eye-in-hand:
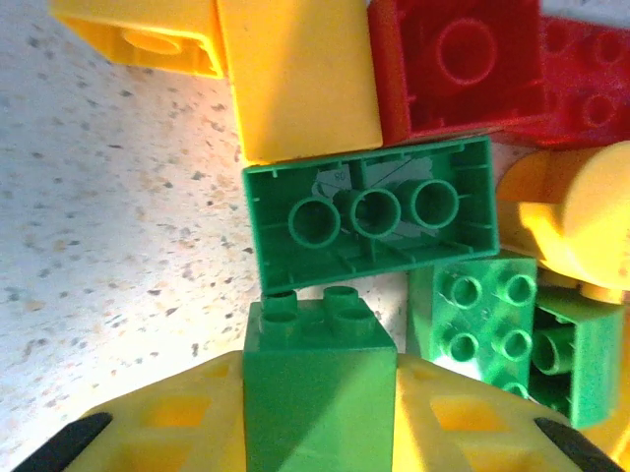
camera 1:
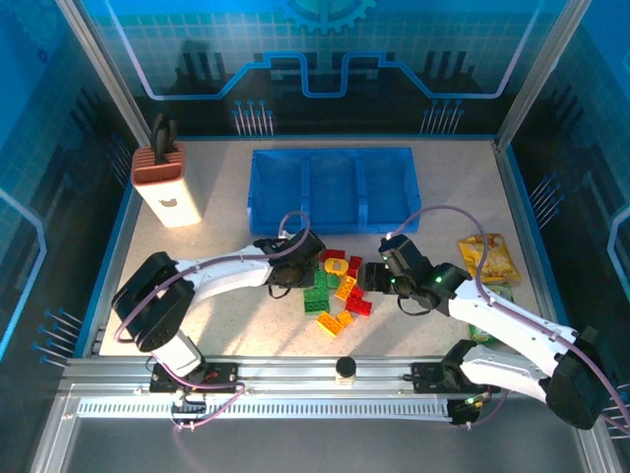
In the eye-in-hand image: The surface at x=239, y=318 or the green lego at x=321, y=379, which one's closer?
The green lego at x=321, y=379.

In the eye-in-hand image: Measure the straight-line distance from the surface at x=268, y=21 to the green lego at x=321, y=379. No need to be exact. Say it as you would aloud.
Seventy-six millimetres.

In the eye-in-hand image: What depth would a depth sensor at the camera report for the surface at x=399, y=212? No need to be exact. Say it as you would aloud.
Ninety-nine millimetres.

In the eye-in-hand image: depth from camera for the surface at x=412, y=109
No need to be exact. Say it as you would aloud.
Seventy-nine millimetres.

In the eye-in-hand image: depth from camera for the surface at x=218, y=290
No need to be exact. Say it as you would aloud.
One hundred eighteen millimetres.

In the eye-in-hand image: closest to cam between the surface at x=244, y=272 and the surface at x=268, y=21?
The surface at x=268, y=21.

